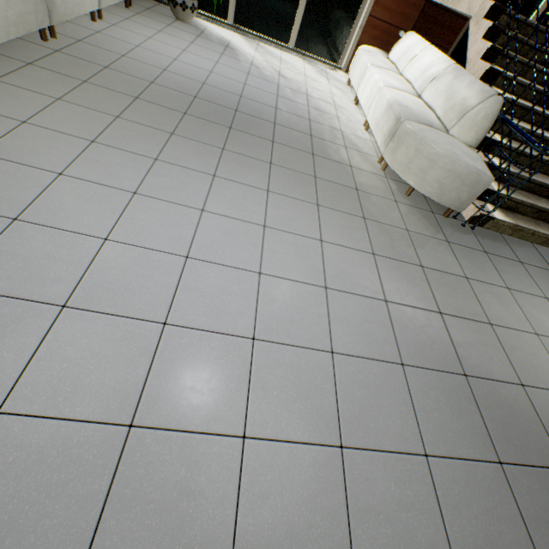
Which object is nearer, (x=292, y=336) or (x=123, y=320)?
(x=123, y=320)

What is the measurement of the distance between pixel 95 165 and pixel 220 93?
224 centimetres

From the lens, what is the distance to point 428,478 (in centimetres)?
141

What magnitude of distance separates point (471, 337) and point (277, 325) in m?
1.59

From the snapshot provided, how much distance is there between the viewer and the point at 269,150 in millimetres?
3045

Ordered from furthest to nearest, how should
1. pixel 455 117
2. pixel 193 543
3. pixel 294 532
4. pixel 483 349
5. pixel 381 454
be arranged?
pixel 455 117 > pixel 483 349 > pixel 381 454 > pixel 294 532 > pixel 193 543

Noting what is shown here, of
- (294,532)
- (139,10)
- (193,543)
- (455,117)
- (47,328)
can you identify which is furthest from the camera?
(139,10)

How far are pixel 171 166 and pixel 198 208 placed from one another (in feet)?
1.79

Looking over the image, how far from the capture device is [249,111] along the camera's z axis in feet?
11.6

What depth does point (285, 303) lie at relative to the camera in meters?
1.83

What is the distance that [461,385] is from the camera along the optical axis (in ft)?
6.01

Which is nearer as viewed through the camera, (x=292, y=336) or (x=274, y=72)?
(x=292, y=336)

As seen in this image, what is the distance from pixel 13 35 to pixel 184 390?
374 centimetres

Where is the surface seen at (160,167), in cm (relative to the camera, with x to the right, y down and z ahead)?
(-96, -90, 232)

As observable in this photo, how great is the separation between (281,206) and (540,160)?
2718 millimetres

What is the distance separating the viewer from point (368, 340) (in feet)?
6.02

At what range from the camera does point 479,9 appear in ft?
13.0

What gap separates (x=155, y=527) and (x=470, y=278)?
298 cm

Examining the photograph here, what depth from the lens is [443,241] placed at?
292 centimetres

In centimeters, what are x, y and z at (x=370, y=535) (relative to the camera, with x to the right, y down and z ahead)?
(42, 114, 120)

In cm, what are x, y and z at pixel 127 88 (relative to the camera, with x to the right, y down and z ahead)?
(-159, -201, 297)

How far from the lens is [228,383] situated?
1.41 m
